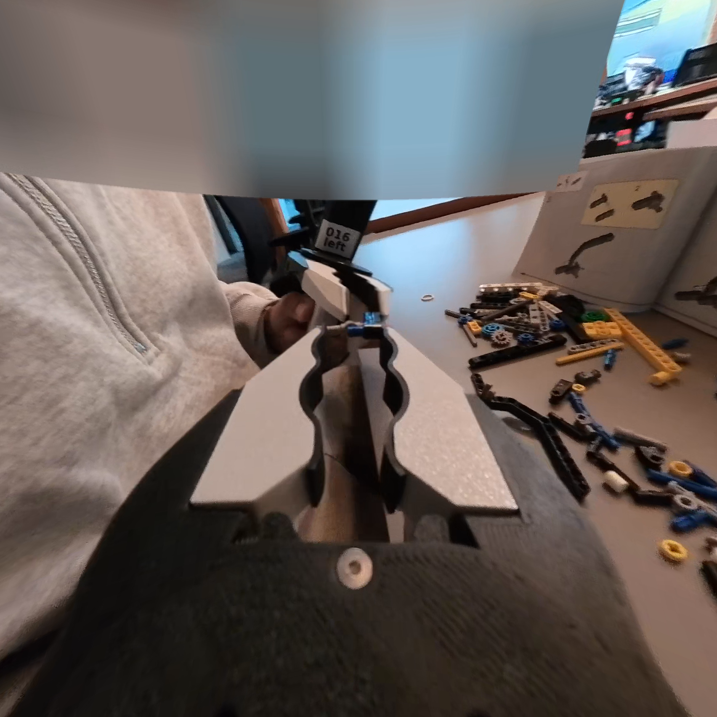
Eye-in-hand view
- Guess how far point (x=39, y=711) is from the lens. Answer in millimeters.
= 39
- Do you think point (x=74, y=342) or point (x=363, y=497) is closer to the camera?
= point (x=74, y=342)
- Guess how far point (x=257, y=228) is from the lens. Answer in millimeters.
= 1226
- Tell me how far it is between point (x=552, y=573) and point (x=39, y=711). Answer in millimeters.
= 76
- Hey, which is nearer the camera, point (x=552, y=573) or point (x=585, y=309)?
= point (x=552, y=573)
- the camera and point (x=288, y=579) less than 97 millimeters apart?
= yes
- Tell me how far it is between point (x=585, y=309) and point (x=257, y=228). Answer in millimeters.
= 1215
